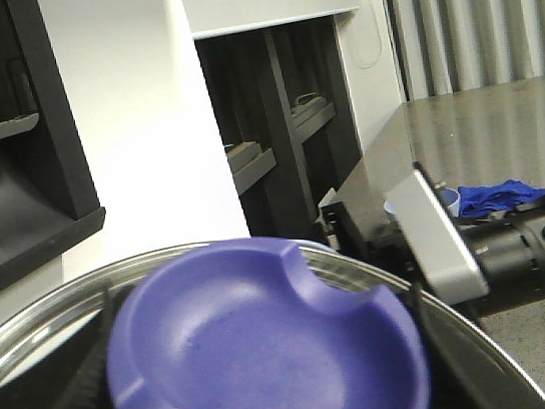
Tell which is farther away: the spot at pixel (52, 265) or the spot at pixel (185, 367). spot at pixel (52, 265)
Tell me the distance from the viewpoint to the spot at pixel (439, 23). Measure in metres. 2.322
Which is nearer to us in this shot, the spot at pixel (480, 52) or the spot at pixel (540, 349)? spot at pixel (540, 349)
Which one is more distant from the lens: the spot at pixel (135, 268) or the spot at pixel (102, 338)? spot at pixel (135, 268)
